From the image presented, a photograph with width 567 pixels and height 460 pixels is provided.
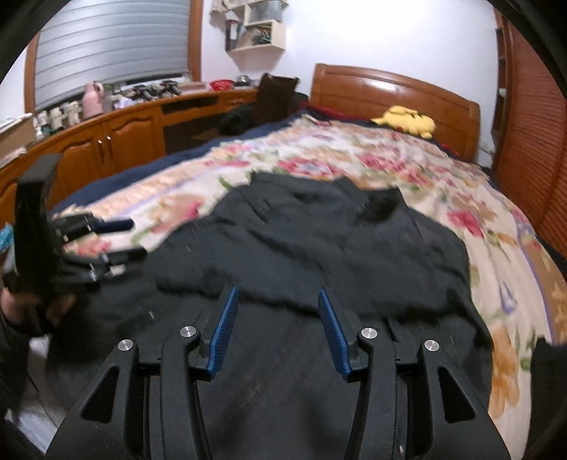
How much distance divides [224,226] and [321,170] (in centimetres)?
41.7

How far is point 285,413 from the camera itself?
0.445ft

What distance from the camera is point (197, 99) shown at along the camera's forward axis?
1.251 m

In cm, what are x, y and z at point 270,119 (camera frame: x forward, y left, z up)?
(131.3, 4.7, 77.6)

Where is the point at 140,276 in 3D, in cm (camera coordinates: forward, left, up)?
(25.9, 19.2, -5.9)

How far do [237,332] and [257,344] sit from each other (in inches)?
0.99

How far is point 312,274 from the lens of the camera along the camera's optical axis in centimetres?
25.3

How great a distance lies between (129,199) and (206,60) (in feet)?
6.051

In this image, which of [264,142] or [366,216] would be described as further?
[264,142]

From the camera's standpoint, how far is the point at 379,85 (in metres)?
1.304

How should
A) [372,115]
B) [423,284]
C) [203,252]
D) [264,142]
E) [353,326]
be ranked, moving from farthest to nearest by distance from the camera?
[372,115] > [264,142] > [203,252] > [423,284] > [353,326]

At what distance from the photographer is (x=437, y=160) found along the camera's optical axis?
951 millimetres

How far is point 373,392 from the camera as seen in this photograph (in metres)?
0.047

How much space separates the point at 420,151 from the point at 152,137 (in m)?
1.576

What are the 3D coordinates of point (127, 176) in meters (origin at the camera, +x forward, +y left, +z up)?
(0.570, 0.488, 0.190)

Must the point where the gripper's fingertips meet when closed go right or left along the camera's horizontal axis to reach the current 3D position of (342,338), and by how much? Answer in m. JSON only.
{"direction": "right", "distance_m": 0.024}

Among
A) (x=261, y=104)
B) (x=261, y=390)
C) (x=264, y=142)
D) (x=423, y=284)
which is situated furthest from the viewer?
(x=261, y=104)

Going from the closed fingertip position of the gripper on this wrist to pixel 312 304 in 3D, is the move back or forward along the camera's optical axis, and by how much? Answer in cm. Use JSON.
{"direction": "forward", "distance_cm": 9.8}

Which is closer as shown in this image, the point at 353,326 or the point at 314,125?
the point at 353,326

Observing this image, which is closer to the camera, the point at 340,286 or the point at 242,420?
the point at 242,420

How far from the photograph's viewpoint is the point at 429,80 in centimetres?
108.4

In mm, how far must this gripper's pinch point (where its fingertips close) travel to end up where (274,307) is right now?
117

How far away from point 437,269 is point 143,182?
75.1 centimetres

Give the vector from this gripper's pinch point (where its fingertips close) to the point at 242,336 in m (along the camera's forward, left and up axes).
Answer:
(0.074, 0.036, -0.066)

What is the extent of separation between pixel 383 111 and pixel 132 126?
173.6 cm

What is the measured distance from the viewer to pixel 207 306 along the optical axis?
234 millimetres

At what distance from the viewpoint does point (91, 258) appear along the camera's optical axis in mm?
146
